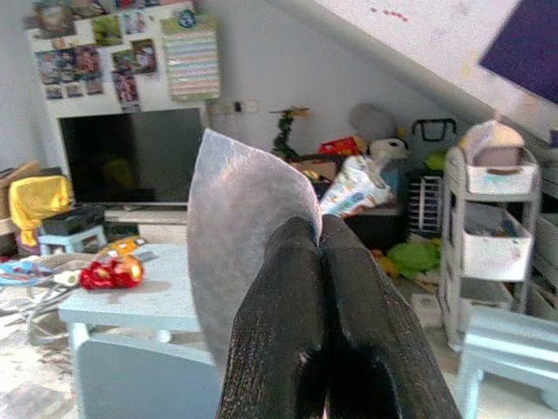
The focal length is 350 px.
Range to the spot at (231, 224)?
10.9 cm.

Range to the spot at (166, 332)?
153.2 cm.

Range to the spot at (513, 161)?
120.1 cm.

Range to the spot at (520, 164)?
119.8 cm.

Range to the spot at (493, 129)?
118.3 cm.

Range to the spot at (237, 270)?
11.1 cm.

